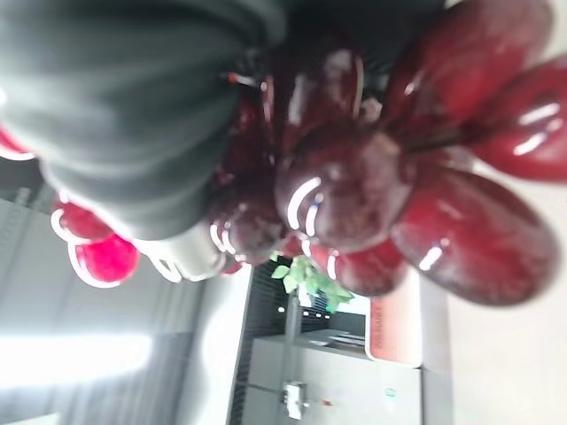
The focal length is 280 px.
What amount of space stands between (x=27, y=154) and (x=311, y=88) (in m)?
0.147

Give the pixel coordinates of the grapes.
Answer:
(372, 177)

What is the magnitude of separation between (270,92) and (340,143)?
1.11 inches

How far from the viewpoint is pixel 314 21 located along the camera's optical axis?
0.066 m

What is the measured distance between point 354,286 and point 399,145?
0.043m

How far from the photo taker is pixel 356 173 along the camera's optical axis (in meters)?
0.056

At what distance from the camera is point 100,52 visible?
0.040 metres

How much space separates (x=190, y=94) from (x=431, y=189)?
0.177 ft

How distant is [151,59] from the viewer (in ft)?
0.144

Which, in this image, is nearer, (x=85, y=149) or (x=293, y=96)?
(x=85, y=149)

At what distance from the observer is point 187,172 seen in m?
0.061

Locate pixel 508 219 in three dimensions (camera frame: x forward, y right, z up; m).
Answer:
(0.057, 0.048, 0.001)

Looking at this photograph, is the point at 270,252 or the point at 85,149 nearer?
the point at 85,149

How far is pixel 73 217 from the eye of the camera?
0.366 ft

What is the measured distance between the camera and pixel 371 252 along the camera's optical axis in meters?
0.076

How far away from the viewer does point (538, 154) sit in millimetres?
53

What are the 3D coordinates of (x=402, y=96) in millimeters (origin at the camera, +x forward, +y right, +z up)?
(66, 31, 30)
